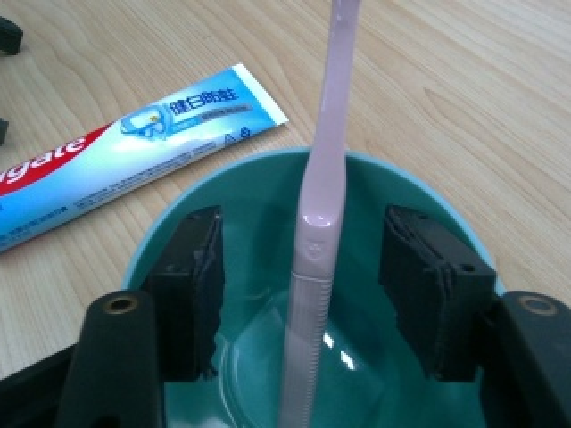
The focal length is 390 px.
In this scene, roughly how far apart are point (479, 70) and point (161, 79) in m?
0.211

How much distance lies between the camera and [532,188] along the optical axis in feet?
0.680

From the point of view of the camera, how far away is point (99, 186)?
8.06 inches

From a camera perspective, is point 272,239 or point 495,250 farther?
point 495,250

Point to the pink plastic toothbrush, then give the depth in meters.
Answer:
[320,214], 0.102 meters

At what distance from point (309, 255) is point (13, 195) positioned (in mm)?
169

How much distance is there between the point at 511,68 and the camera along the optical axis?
248 millimetres

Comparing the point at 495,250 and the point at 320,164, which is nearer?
the point at 320,164

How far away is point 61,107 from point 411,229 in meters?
0.269

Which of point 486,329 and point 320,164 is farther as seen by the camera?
point 320,164

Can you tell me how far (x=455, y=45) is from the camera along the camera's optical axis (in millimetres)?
261

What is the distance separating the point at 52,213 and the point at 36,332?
0.061 meters

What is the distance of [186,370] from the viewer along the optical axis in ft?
0.235

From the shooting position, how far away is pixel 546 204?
0.202 metres

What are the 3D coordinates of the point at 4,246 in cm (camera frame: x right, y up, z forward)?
(-14.9, -1.8, 19.9)

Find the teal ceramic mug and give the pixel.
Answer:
[429, 191]

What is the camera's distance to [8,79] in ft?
0.931

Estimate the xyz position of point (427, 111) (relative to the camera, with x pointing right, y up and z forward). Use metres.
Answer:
(0.085, 0.062, 0.237)

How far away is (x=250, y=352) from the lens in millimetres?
171
